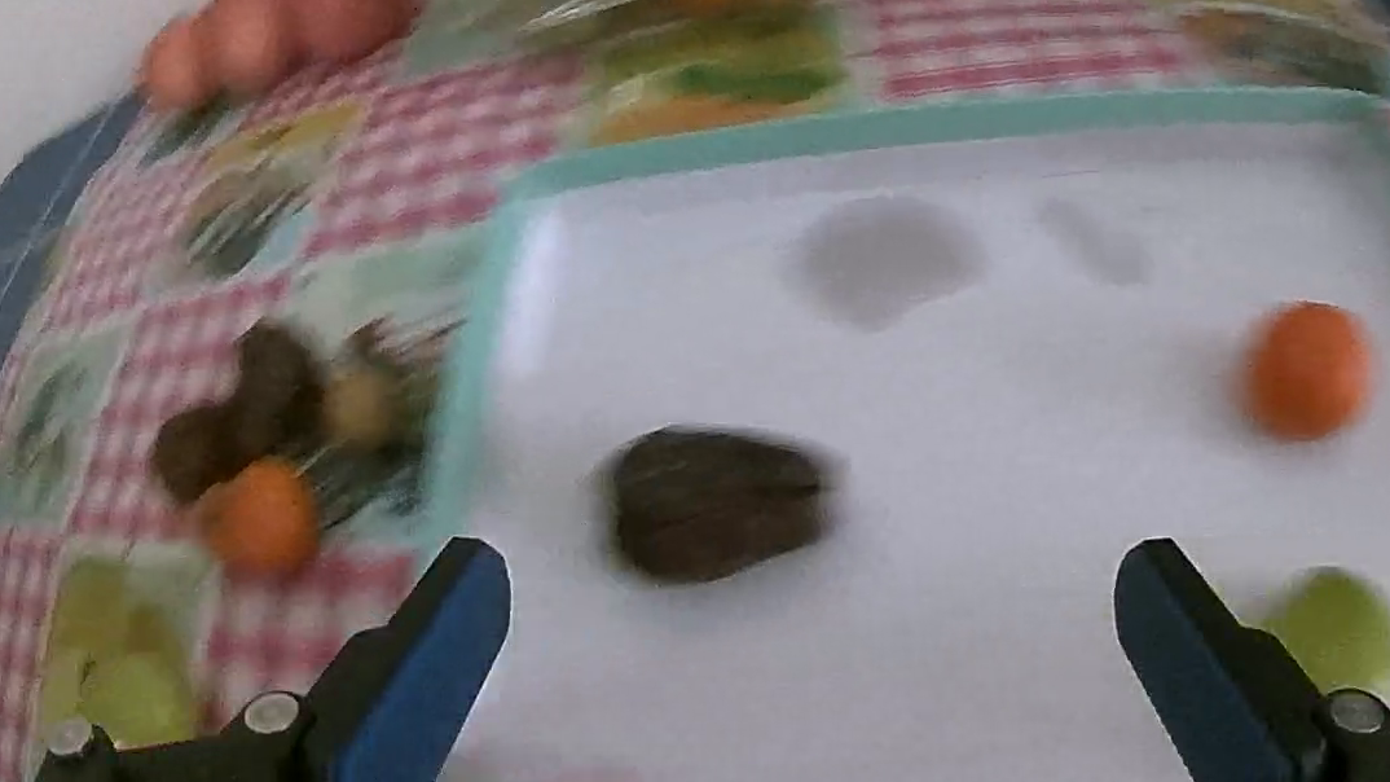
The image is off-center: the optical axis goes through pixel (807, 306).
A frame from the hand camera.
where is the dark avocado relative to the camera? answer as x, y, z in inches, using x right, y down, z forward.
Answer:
[-0.7, 1.5, 6.7]
